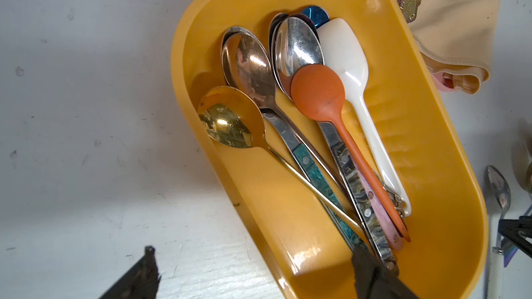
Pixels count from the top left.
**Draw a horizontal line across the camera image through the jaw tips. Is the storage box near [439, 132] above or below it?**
above

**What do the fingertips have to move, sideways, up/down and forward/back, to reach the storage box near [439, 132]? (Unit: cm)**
14.1 centimeters to the right, then 1.1 centimeters up, then 9.1 centimeters forward

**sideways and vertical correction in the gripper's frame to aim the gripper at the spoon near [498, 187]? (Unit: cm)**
31.3 centimeters to the right, then 10.0 centimeters down

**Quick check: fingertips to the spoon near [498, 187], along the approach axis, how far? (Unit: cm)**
approx. 16.6 centimeters

